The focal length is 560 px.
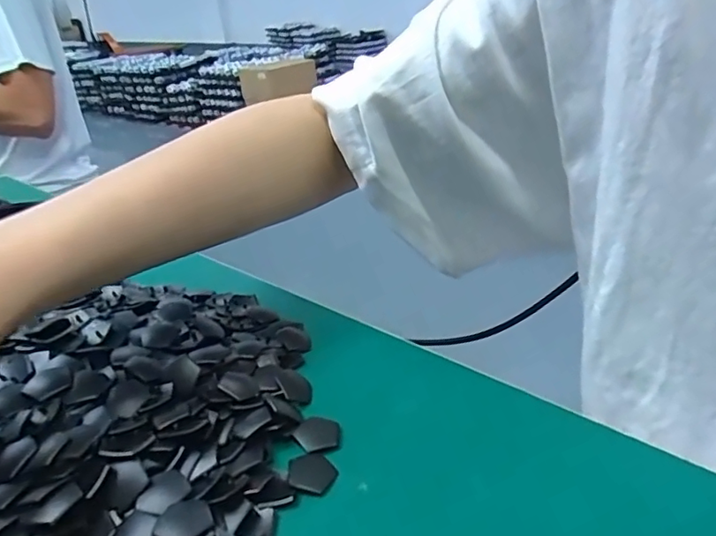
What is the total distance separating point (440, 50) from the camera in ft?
0.89

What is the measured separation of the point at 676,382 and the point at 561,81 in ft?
0.45

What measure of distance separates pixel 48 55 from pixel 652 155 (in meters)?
1.18

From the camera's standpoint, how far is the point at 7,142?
112.7 centimetres

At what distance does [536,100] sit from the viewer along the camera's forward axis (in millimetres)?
253

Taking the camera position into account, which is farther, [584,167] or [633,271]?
[584,167]

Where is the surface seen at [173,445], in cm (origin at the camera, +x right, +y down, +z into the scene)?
(-7.2, 7.0, 22.4)

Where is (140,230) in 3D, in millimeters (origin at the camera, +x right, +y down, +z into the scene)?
(-101, -18, 265)

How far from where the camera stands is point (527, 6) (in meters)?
0.24

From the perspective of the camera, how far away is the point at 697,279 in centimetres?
21.6

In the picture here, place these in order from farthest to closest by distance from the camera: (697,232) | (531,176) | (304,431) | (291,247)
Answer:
(291,247) → (531,176) → (304,431) → (697,232)

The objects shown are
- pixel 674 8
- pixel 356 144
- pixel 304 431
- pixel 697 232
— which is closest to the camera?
pixel 674 8

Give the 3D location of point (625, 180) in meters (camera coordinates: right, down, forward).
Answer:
(0.107, -0.035, 0.216)

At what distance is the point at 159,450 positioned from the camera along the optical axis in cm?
22.2

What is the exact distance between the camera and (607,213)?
22.6cm

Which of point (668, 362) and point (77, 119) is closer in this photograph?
point (668, 362)

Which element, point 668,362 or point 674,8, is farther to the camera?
point 668,362

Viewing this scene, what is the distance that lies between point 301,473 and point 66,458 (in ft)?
0.28

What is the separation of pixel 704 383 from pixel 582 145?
0.11m

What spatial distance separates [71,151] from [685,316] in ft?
4.24

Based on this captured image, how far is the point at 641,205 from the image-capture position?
0.704ft

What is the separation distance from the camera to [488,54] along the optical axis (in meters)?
0.25

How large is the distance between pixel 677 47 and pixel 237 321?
0.807 ft
